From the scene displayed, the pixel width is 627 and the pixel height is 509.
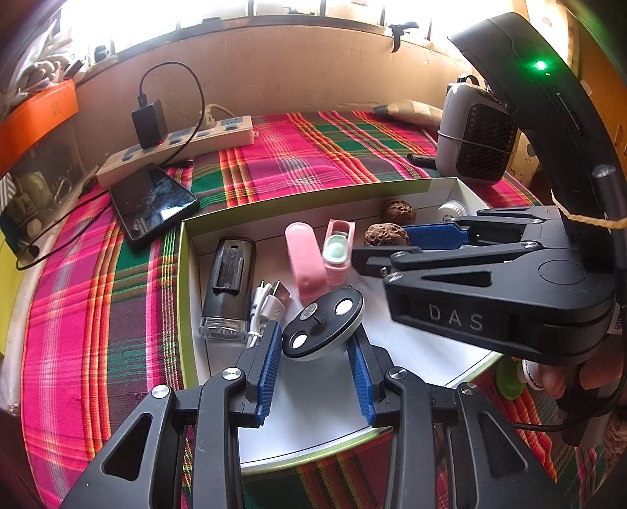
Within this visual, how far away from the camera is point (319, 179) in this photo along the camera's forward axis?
235 millimetres

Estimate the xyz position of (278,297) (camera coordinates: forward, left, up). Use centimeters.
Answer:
(13.5, 2.0, -1.8)

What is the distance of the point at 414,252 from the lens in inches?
4.24

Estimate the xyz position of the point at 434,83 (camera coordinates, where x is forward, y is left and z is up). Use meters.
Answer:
(0.426, -0.310, 0.467)

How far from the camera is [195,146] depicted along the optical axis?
0.876ft

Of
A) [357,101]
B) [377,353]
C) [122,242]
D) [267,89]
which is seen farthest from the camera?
[357,101]

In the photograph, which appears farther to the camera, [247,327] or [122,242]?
[122,242]

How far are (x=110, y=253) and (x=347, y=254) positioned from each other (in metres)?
0.208

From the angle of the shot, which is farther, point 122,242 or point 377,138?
point 377,138

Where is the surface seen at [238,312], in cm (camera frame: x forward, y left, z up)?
(11.8, 3.8, -2.4)

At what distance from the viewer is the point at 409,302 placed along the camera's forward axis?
77 mm

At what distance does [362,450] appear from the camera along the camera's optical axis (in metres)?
0.093

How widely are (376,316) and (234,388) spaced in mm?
96

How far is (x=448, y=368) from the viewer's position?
4.67 inches

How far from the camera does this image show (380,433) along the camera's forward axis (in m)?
0.072

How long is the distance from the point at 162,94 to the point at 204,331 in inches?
17.99

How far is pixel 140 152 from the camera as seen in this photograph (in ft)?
0.835

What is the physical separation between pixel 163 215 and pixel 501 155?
1.271 feet

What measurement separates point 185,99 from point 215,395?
487 mm

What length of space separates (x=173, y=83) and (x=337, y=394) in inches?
20.38

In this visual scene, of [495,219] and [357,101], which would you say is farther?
[357,101]

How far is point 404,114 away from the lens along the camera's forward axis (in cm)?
37.0

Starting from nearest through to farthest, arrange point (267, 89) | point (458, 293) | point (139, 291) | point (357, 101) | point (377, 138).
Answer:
1. point (458, 293)
2. point (139, 291)
3. point (377, 138)
4. point (267, 89)
5. point (357, 101)
